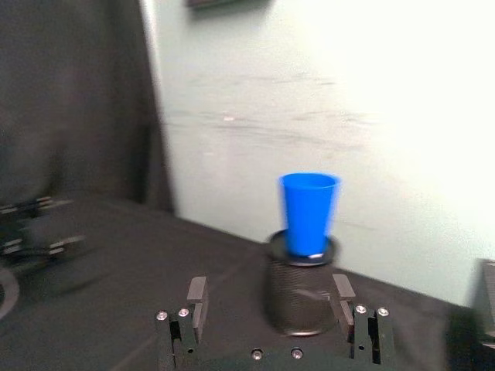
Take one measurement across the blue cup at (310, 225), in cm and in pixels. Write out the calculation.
Real span ≈ 9.7 cm
Edges: (310, 173), (310, 256)
Span in the image = 256 - 173 = 83 px
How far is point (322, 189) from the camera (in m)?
0.306
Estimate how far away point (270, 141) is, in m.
0.809
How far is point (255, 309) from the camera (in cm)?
39.3
